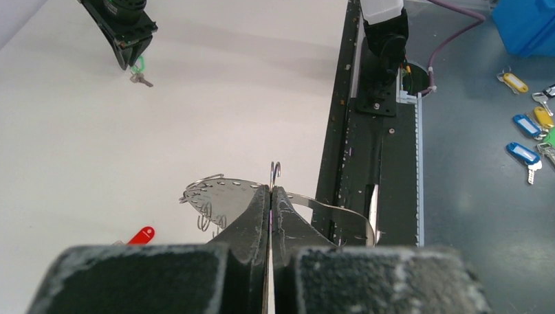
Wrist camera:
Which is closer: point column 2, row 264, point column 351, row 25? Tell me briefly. Point column 2, row 264, it seems.
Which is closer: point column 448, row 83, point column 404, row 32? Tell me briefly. Point column 404, row 32, it seems.
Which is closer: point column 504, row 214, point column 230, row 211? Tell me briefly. Point column 230, row 211, it seems.
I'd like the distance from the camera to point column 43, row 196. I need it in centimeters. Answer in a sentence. I'd estimate 45.8 cm.
